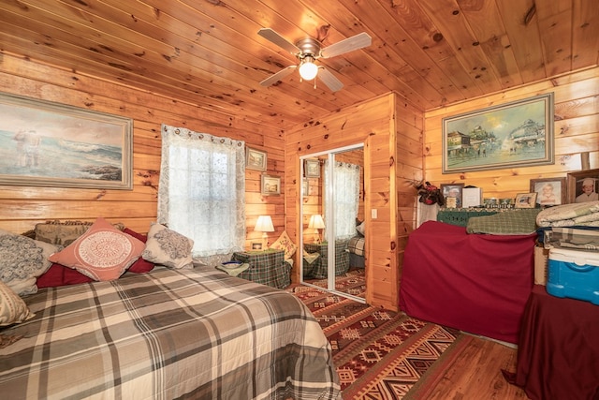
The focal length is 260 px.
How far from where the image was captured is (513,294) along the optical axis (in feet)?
7.01

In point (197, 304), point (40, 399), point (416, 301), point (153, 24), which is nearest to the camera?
point (40, 399)

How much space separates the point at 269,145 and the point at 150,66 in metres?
1.89

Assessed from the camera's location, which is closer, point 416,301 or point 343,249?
point 416,301

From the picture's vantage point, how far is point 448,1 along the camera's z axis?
5.27 ft

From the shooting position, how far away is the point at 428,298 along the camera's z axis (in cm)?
260

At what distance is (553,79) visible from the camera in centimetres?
250

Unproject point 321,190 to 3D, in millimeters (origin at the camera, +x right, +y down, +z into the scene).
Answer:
(318, -135, 3721)

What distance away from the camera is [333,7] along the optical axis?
166cm

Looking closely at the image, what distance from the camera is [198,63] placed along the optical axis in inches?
91.1

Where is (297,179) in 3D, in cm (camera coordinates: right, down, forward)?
(-4, -32, 397)

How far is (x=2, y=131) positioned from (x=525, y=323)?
421 cm

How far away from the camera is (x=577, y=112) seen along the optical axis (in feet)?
7.85

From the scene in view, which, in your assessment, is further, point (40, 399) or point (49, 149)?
point (49, 149)

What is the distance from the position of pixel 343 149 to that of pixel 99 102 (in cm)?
272

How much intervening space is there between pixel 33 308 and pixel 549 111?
424 cm

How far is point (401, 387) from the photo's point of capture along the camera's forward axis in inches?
66.4

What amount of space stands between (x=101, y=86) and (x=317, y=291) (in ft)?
11.3

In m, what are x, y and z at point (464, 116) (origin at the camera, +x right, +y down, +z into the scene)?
(1.94, -0.98, 3.03)

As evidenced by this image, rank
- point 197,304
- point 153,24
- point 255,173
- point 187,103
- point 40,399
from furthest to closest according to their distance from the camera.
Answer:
point 255,173 → point 187,103 → point 153,24 → point 197,304 → point 40,399

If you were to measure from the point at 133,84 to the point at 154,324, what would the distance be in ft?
8.62

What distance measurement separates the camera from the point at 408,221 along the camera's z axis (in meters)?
3.10

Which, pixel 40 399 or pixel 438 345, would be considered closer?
pixel 40 399
